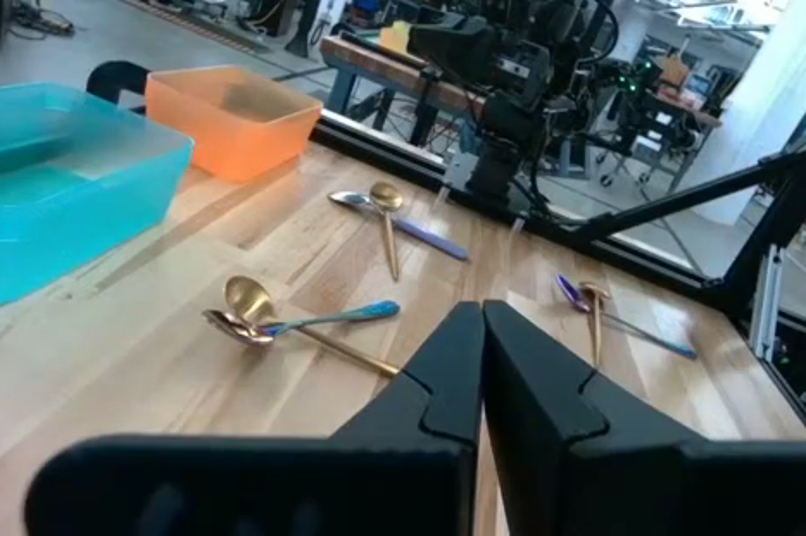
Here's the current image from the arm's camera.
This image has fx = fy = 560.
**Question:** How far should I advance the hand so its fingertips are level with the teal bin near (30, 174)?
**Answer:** 12.3 inches

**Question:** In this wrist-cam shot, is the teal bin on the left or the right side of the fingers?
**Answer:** Left

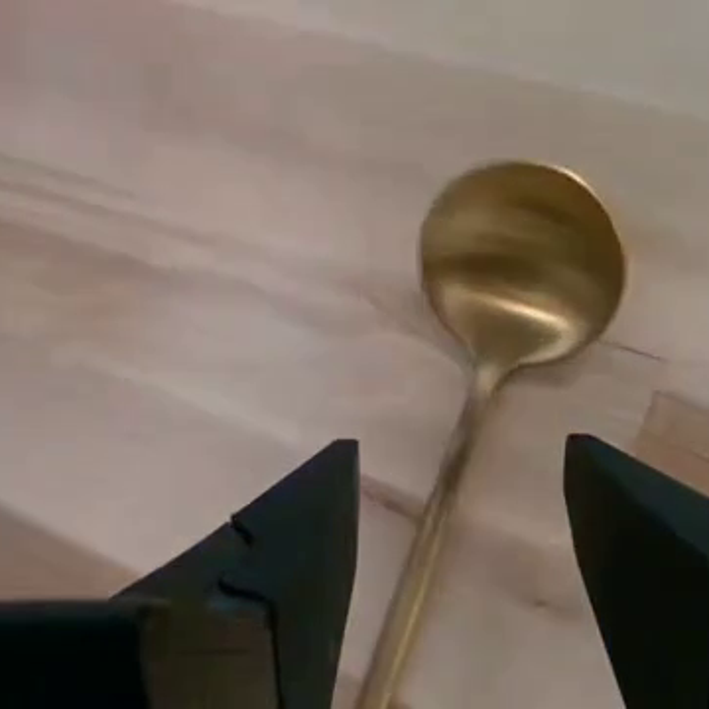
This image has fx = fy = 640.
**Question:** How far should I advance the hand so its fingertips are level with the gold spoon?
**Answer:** 1.0 inches

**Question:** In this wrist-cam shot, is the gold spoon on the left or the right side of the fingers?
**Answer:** Right

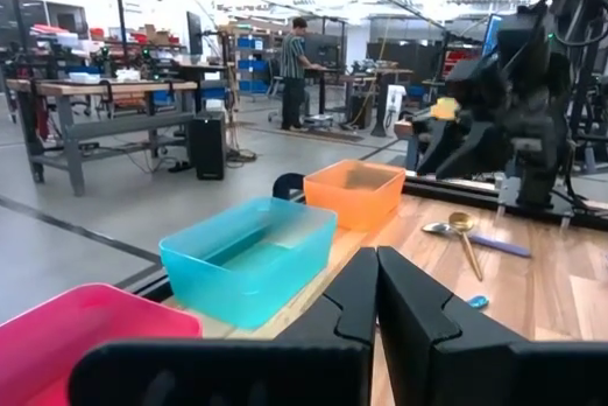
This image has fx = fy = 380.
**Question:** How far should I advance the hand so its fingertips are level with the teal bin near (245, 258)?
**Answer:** 13.3 inches

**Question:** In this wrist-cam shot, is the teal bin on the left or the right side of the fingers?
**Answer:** Left

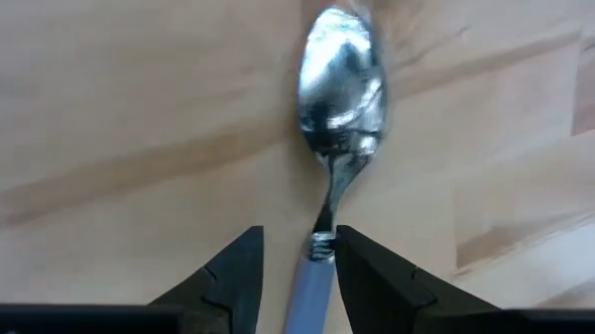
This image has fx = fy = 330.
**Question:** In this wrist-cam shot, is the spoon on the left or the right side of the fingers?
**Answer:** Right

